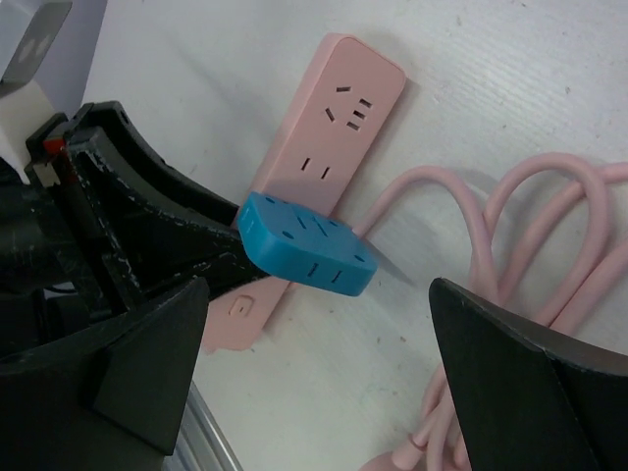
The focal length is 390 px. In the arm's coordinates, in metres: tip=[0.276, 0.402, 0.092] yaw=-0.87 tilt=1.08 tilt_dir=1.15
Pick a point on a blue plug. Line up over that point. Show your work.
Blue plug: pixel (304, 247)
Going straight down, the gripper lands at: (377, 282)
Offset right in the picture ≈ -0.014 m
Offset up in the picture ≈ 0.016 m
Picture right, in the arm's axes = (cos(yaw), sin(yaw)) = (cos(-0.87), sin(-0.87)) = (0.645, -0.764)
Picture up, in the arm's axes = (-sin(yaw), cos(yaw)) = (0.764, 0.645)
Move = offset right × picture right + offset up × picture up = -0.014 × (0.645, -0.764) + 0.016 × (0.764, 0.645) = (0.003, 0.021) m
Goal = tip + move = (0.276, 0.402) + (0.003, 0.021) = (0.279, 0.423) m
Length of the move = √(0.003² + 0.021²) = 0.021 m
Already lined up (within 0.02 m)? 0.021 ≥ 0.02, so no
